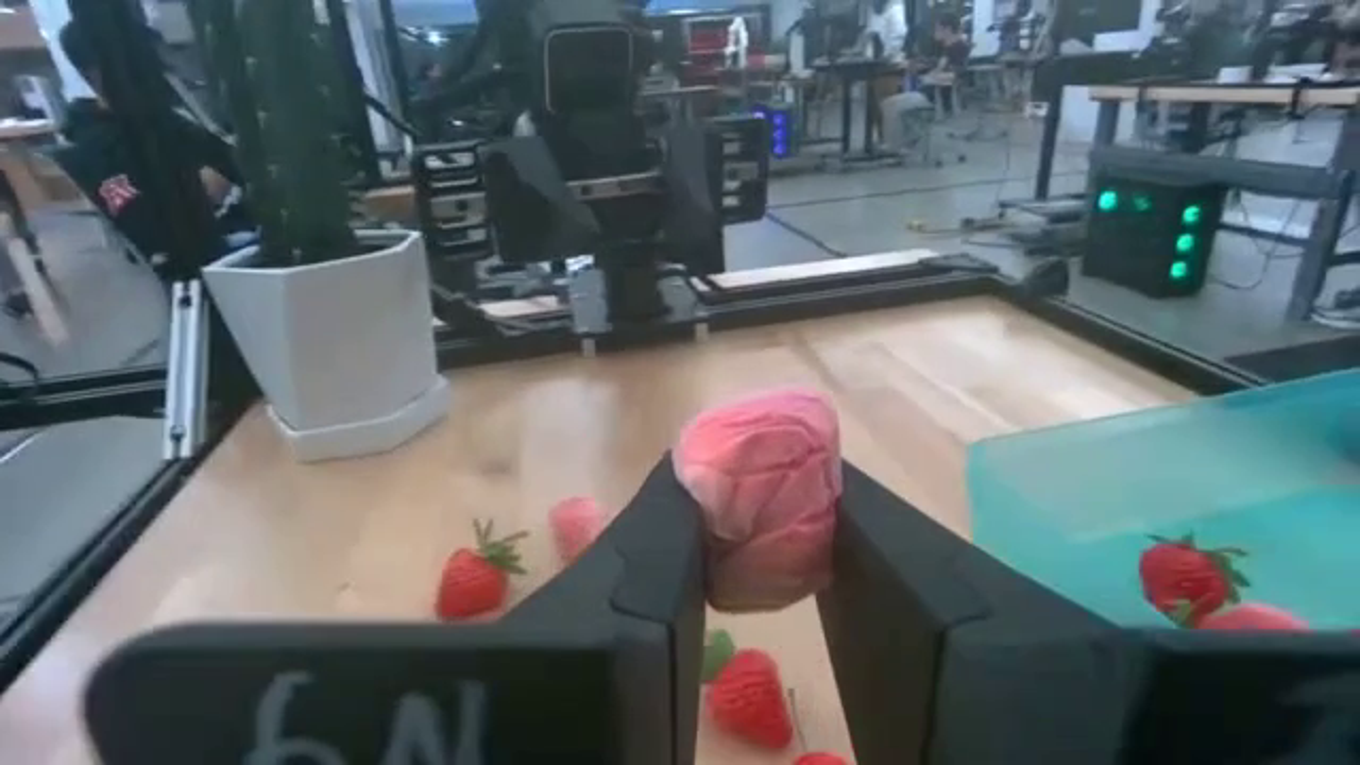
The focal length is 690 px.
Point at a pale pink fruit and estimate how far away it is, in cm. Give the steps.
Pixel: (757, 447)
Endpoints: (744, 401), (797, 600)
Span in pixels = √((797 − 744)² + (600 − 401)²) = 206 px
Physical span ≈ 2.7 cm
Depth = focal length × physical span ÷ span in pixels = 690 × 2.7 ÷ 206 = 9.0 cm
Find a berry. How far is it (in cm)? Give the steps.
Pixel: (474, 583)
Endpoints: (451, 555), (506, 592)
Span in pixels = √((506 − 451)² + (592 − 555)²) = 66 px
Physical span ≈ 3.3 cm
Depth = focal length × physical span ÷ span in pixels = 690 × 3.3 ÷ 66 = 34.5 cm
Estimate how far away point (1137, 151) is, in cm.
314.0
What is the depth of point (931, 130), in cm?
497.4
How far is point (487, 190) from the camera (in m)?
0.334
